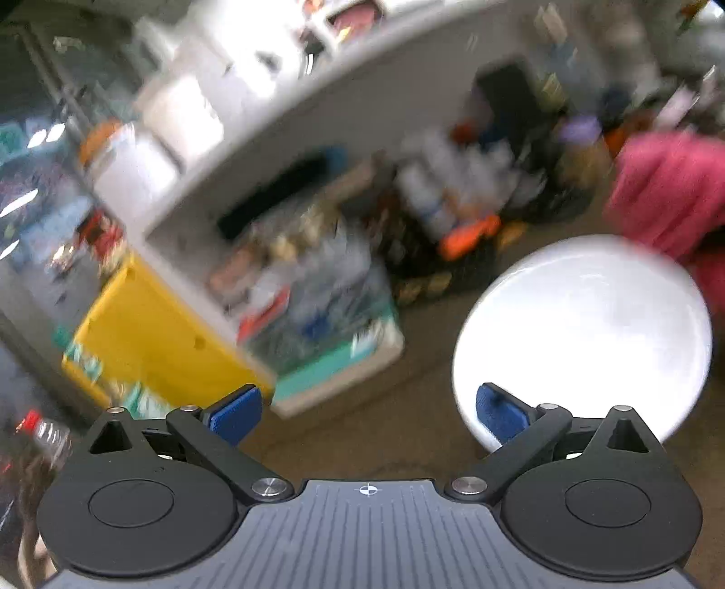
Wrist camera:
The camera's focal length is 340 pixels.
1. At what distance from the camera does the yellow box appear? Tell me briefly.
About 31.3 cm from the camera.
